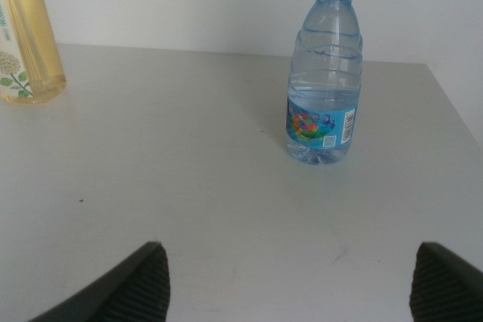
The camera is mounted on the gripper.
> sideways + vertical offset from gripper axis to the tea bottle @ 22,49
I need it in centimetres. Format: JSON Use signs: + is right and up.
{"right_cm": -27.0, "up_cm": 3.2}
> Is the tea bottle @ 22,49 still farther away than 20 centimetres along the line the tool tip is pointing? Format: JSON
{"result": true}
